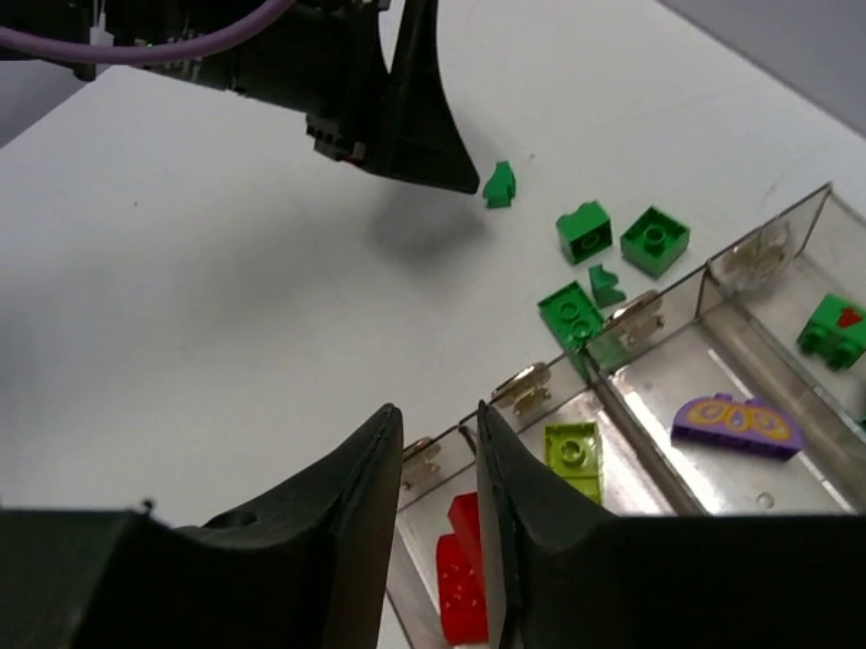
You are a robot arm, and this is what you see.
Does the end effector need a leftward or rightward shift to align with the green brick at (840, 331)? right
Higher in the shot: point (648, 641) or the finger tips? the finger tips
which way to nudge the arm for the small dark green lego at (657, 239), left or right right
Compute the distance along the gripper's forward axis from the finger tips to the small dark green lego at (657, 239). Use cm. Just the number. 21.6
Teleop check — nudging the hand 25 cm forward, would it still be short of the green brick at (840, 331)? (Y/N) N
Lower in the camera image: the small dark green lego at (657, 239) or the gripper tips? the gripper tips
